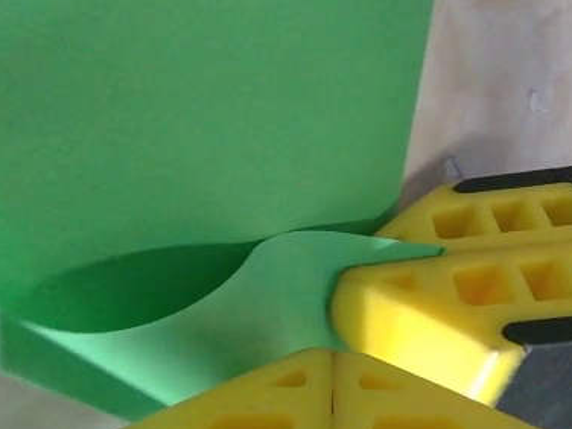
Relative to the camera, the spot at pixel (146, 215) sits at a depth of 9 centimetres.
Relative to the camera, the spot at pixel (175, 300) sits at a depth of 10 centimetres.
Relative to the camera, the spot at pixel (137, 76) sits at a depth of 9 centimetres.
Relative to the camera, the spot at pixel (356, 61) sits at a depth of 12 centimetres.
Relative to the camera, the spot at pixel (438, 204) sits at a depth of 13 centimetres.
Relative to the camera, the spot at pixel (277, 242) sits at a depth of 12 centimetres.
